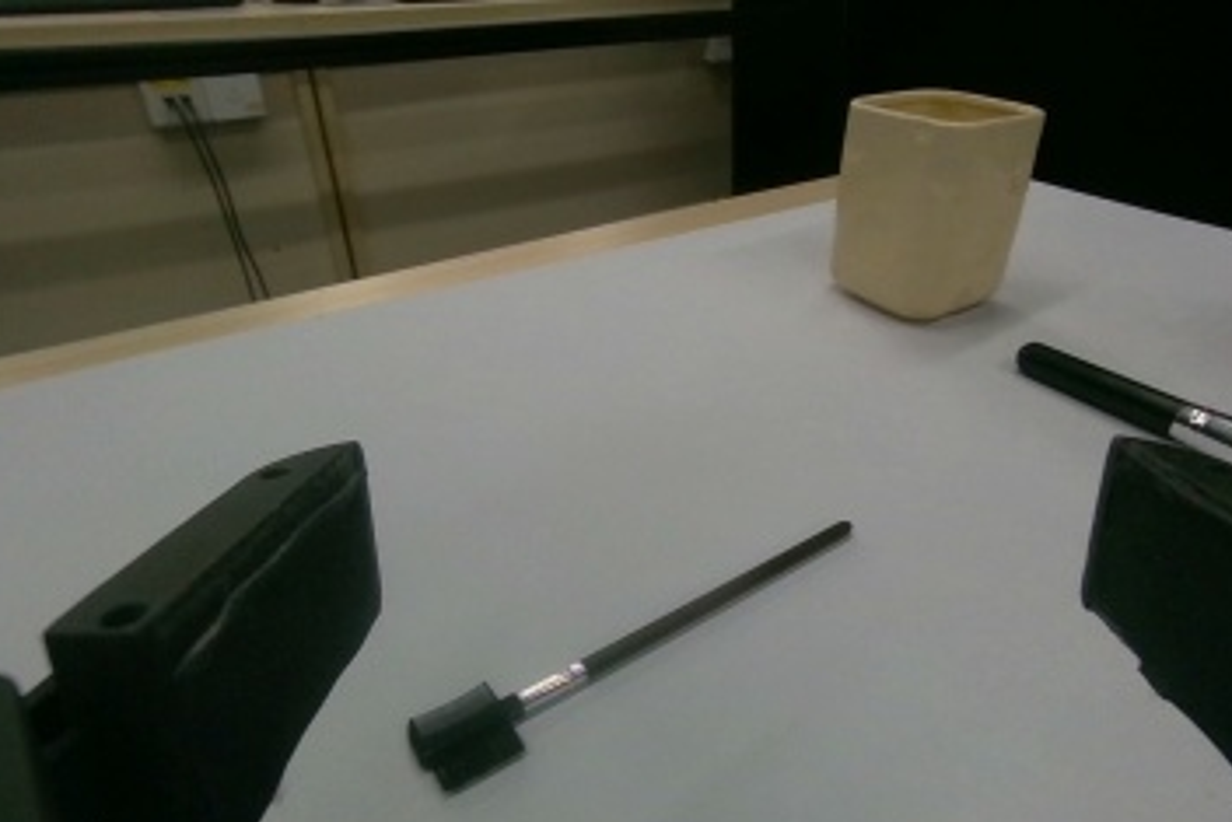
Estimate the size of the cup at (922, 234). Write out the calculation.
Actual span ≈ 13.7 cm
Edges: (906, 318), (951, 91)
Apparent span = sqrt((951 - 906)^2 + (318 - 91)^2) = 231 px
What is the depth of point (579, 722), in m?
0.211
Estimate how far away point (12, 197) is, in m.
1.116
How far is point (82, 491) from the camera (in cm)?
29.5
